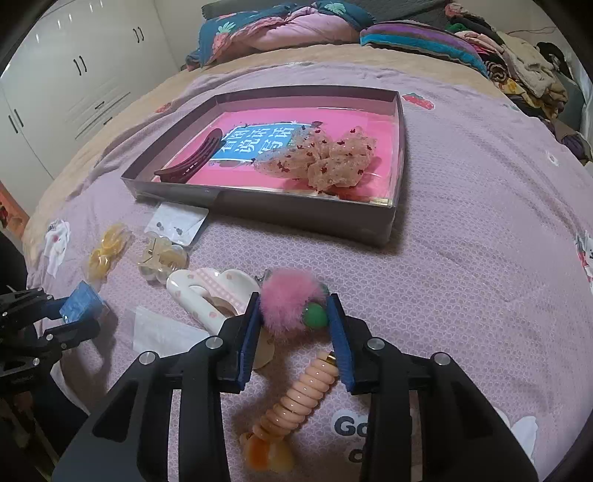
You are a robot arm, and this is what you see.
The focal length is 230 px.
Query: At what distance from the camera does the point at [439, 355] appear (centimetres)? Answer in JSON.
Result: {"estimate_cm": 6}
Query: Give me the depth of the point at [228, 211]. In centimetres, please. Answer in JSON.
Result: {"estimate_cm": 18}
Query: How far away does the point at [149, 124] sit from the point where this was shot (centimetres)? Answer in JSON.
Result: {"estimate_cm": 40}
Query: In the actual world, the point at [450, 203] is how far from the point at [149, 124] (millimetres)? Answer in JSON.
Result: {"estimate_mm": 579}
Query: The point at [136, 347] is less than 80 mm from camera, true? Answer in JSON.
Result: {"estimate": false}
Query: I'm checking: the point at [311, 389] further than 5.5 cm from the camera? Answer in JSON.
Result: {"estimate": true}
